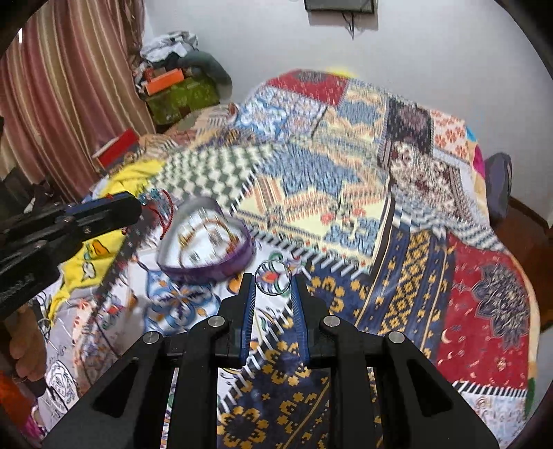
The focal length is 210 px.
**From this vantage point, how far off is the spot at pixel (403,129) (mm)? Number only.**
423

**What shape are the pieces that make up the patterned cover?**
Mostly squares and rectangles

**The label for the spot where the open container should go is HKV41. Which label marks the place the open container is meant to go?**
HKV41

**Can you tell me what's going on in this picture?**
Black gripper arms reach over a patchwork-covered surface where a small open container holds some looped items, with a striped curtain and a pile of belongings in the background.

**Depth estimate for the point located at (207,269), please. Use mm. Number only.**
189

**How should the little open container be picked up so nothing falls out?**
Grip it gently by its sides and keep it level.

